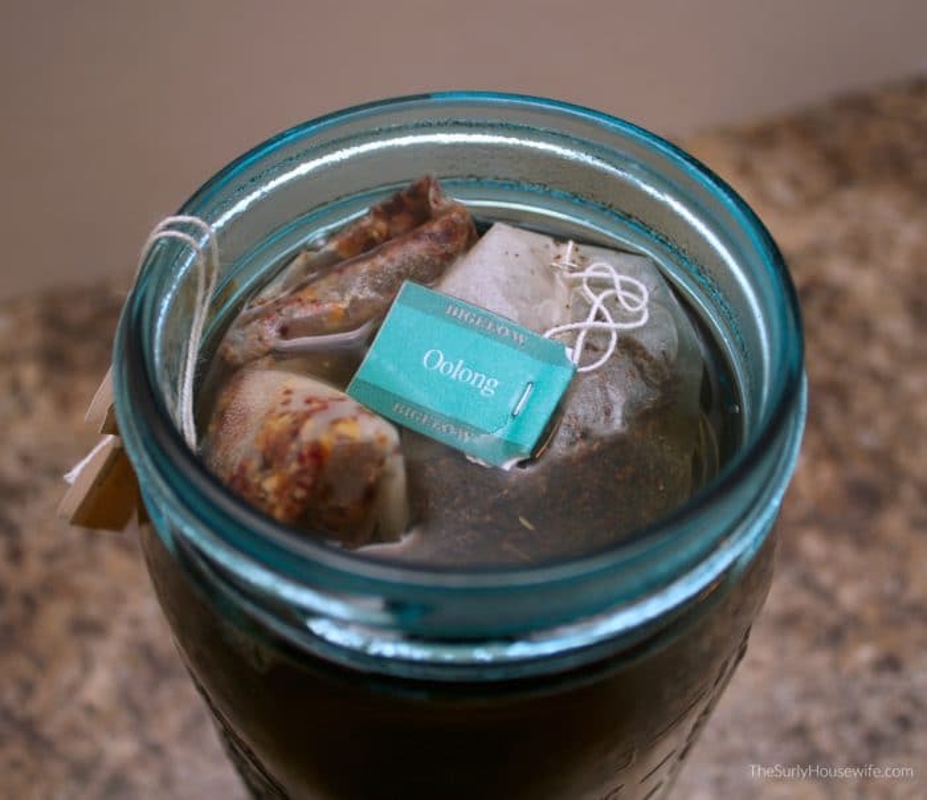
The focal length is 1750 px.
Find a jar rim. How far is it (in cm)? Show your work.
Pixel: (465, 579)
Opposite edges: (131, 452), (799, 351)
Size in pixels = sqrt((799 - 131)**2 + (452 - 351)**2) = 676 px
True size ~ 7.6 cm
Distance from the camera = focal length * true size / size in pixels = 1750 * 7.6 / 676 = 19.7 cm
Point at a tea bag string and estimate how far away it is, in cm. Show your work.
Pixel: (199, 305)
Opposite edges: (188, 215), (191, 448)
Size in pixels = sqrt((191 - 188)**2 + (448 - 215)**2) = 233 px
True size ~ 3.1 cm
Distance from the camera = focal length * true size / size in pixels = 1750 * 3.1 / 233 = 23.3 cm
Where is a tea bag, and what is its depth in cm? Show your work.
Pixel: (593, 427)
Opposite edges: (498, 564), (638, 257)
Size in pixels = sqrt((638 - 498)**2 + (564 - 257)**2) = 337 px
True size ~ 4.4 cm
Distance from the camera = focal length * true size / size in pixels = 1750 * 4.4 / 337 = 22.8 cm
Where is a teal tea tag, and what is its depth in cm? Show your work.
Pixel: (464, 375)
Opposite edges: (374, 343), (554, 409)
Size in pixels = sqrt((554 - 374)**2 + (409 - 343)**2) = 192 px
True size ~ 2.5 cm
Distance from the camera = focal length * true size / size in pixels = 1750 * 2.5 / 192 = 22.8 cm
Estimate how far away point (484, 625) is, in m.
0.195
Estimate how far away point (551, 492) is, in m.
0.222
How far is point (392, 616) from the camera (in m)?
0.195
